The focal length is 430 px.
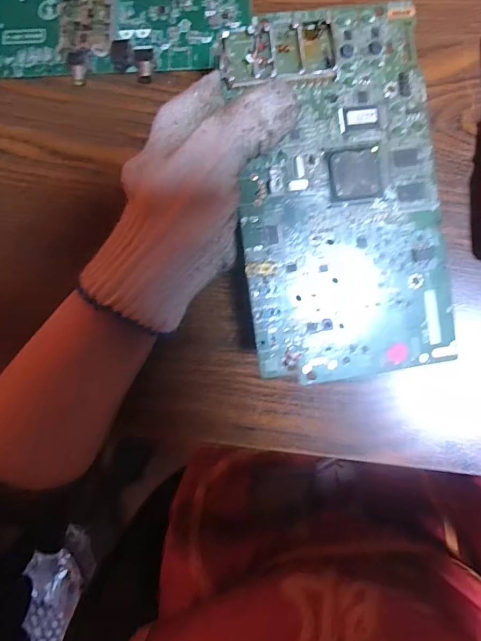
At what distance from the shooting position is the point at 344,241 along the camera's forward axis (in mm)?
212

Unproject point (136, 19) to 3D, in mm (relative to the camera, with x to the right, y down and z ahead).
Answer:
(-67, -193, 253)

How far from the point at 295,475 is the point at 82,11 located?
43.4 cm

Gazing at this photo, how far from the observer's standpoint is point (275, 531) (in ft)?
1.380

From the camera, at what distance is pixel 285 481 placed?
17.77 inches

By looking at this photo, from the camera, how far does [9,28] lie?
26.5 cm

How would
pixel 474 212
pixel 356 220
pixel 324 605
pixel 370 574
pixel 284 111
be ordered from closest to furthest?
1. pixel 284 111
2. pixel 356 220
3. pixel 474 212
4. pixel 324 605
5. pixel 370 574

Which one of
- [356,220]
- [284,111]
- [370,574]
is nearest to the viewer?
[284,111]

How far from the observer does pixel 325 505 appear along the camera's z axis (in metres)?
0.436

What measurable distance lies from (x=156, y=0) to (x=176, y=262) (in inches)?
7.43

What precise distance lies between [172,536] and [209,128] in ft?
1.345

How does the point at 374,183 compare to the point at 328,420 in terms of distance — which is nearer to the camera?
the point at 374,183

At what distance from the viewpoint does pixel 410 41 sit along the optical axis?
0.632 ft

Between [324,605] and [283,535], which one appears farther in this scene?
[283,535]

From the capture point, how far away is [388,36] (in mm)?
193

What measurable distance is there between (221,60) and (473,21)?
0.169 metres

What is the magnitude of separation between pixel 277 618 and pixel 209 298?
0.201 metres

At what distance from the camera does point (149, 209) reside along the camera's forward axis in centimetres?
19.2

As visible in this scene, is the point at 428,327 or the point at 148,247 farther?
the point at 428,327

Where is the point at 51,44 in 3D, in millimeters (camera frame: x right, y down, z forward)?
(-122, -179, 262)

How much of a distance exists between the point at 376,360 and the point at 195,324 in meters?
0.110

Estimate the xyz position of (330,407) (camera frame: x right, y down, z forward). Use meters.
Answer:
(0.054, 0.050, 0.262)

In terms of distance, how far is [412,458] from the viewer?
25.5 centimetres
